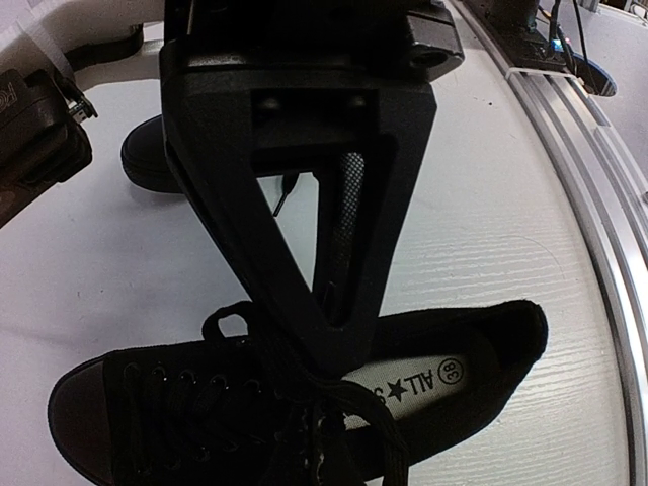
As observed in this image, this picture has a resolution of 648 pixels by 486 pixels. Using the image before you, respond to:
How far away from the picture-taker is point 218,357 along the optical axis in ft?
0.469

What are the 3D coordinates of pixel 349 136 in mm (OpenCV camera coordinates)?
(9, -25, 84)

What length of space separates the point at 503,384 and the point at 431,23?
130mm

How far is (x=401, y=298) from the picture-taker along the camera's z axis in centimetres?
19.3

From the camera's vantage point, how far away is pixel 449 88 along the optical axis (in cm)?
29.1

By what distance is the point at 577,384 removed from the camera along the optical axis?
149 millimetres

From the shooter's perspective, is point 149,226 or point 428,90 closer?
point 428,90

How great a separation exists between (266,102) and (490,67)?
13.70 inches

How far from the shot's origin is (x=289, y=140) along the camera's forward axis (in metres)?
0.078

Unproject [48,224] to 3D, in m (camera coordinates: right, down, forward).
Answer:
(-0.254, -0.012, 0.260)

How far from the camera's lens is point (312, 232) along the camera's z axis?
0.223 metres

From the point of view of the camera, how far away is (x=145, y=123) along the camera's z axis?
23.7 centimetres

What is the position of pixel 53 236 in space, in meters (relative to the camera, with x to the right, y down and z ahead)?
(-0.239, 0.000, 0.252)

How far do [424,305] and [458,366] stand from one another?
47 millimetres

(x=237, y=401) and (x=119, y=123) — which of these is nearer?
(x=237, y=401)

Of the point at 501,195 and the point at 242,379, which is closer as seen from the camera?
the point at 242,379

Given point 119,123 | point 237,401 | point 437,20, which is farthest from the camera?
point 119,123

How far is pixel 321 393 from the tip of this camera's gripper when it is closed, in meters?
0.016

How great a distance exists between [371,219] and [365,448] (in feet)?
0.318

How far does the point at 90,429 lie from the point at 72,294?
128 millimetres

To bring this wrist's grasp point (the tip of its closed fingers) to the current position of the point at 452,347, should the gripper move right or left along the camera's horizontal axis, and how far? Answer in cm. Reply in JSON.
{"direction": "right", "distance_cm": 6.5}

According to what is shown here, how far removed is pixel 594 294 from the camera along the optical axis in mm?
174

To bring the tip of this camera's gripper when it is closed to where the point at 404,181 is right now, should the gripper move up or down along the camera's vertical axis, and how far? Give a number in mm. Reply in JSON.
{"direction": "up", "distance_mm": 66}

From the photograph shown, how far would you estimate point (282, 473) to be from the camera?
0.191 ft

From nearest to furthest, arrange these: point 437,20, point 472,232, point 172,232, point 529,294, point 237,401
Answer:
point 437,20 < point 237,401 < point 529,294 < point 472,232 < point 172,232

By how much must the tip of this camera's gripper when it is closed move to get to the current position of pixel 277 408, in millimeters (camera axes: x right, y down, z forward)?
(-15, 13, 26)

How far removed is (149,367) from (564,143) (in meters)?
0.334
